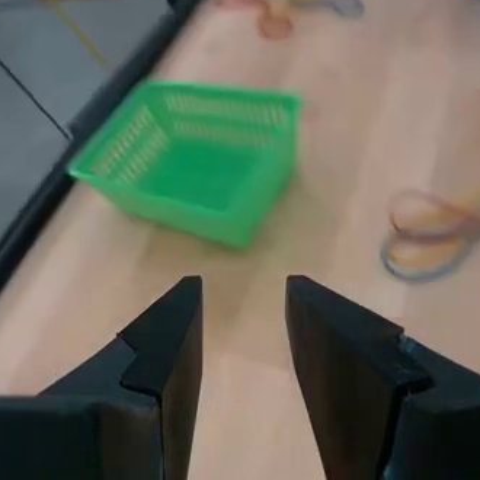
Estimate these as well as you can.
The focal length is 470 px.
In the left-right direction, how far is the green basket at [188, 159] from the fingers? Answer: Left 0.9 inches
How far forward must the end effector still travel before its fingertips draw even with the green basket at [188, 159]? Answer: Approximately 12.2 inches
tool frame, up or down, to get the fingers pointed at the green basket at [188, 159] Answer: Down
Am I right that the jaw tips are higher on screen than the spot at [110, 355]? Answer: Yes
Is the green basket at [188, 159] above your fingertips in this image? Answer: Yes
